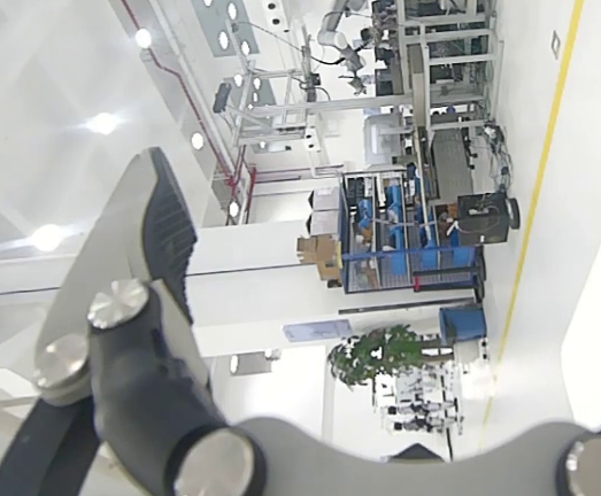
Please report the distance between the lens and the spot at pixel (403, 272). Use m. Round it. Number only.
5.46
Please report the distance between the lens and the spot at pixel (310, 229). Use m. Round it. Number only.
5.78
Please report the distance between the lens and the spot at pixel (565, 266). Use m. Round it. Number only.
2.81
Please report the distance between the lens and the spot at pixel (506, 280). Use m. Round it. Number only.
4.49
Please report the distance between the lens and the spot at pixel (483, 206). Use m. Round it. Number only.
4.08
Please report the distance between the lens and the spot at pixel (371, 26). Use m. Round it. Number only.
4.06
